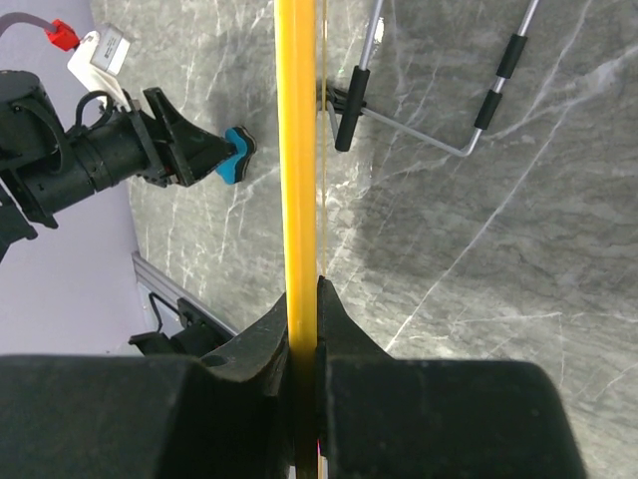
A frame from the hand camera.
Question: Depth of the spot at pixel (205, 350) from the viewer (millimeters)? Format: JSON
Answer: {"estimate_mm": 681}

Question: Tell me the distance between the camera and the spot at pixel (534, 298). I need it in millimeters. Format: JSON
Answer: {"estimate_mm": 307}

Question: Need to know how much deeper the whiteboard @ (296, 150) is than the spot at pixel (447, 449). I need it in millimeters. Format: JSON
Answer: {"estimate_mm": 44}

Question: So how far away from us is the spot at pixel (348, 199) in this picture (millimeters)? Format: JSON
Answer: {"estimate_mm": 401}

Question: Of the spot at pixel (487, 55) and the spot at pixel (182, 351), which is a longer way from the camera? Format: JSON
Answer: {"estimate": "spot at pixel (182, 351)"}

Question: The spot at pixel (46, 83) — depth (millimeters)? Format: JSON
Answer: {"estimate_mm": 646}

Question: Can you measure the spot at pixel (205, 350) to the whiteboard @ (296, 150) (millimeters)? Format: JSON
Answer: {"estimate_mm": 676}

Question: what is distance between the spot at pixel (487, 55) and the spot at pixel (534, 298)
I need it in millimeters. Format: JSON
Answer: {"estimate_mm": 186}

